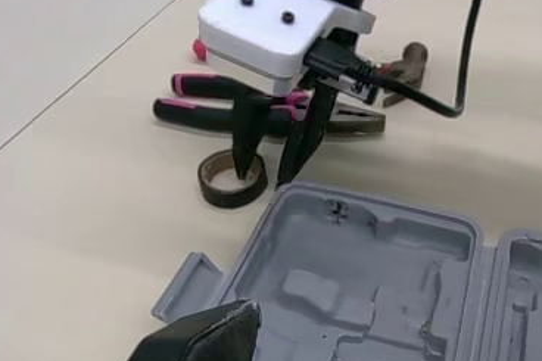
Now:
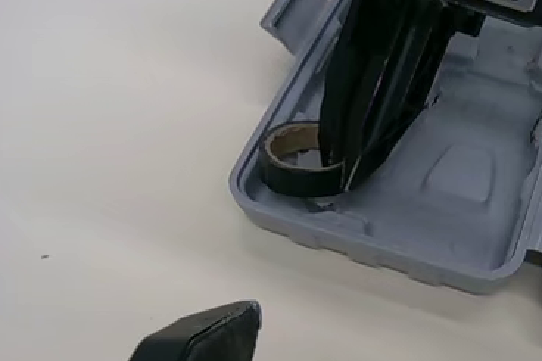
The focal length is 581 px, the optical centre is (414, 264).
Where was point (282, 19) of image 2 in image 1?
[174, 306]
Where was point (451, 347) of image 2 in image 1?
out of view
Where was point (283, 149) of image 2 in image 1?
out of view
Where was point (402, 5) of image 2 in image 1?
moved
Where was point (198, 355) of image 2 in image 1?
on the gripper
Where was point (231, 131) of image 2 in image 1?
out of view
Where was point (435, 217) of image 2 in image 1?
out of view
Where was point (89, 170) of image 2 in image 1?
out of view
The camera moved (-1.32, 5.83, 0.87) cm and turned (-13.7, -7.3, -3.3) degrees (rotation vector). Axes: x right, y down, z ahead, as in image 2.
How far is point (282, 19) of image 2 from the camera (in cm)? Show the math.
Match in image 1: (174, 306)
Lens distortion: small
Corrected for the turn = (174, 306) rotated by (13.7, 7.3, 3.3) degrees = (256, 156)
Disparity in y = 156 - 19 = 137 px
Pixels from centre = 156 - 264 = -108 px
Depth = (focal length * move down - pixels from centre * move ahead) / disparity = (581 * 5.83 - (-108) * 0.87) / 137 = (3387.23 - (-93.96)) / 137 = 3481.19 / 137 = 25.4 cm
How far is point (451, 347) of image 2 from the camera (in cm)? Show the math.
Match in image 1: out of view, so can't triangulate
Estimated depth ≈ 21.7 cm
